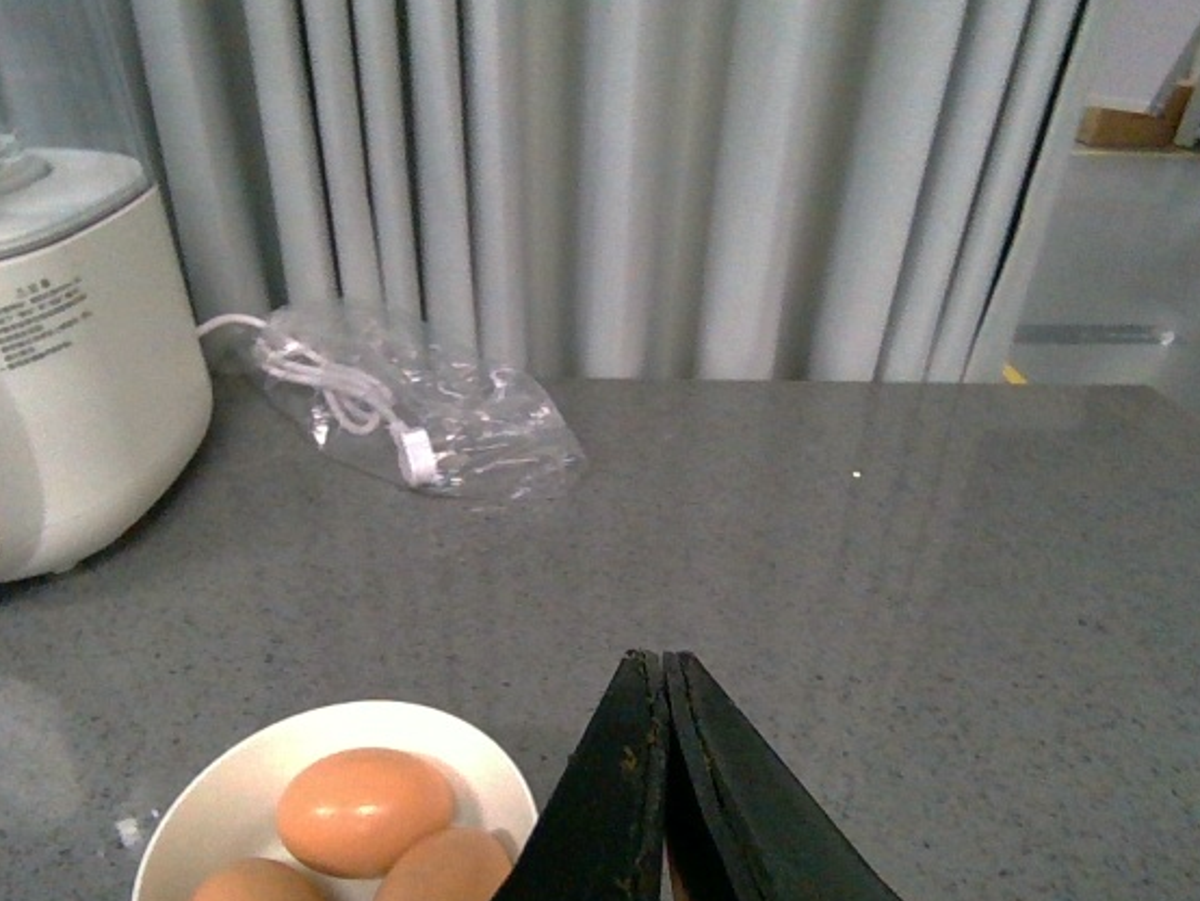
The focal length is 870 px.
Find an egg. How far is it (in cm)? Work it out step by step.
Pixel: (367, 802)
Endpoints: (296, 857), (426, 760)
Apparent size = √((426 - 296)² + (857 - 760)²) = 162 px
Physical size ≈ 5.1 cm
Distance = focal length · physical size / apparent size = 870 · 5.1 / 162 = 27.4 cm
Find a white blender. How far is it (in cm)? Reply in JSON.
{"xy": [44, 386], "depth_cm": 37.5}
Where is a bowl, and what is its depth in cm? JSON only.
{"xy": [217, 824], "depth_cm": 28.1}
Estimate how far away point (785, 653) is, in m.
0.40
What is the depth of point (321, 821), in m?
0.28
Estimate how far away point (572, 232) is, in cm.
60.9
